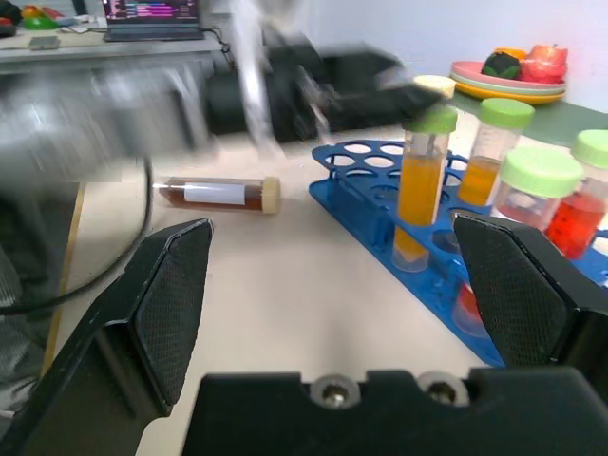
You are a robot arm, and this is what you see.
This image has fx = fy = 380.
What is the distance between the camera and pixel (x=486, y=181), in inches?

11.0 inches.

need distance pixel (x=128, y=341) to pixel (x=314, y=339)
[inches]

7.1 inches.

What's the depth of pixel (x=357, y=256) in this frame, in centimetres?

29.8 centimetres.

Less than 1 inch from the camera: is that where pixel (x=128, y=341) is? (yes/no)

No.

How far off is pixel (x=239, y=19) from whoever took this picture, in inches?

7.6 inches.

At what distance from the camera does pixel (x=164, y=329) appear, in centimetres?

7.1 centimetres.

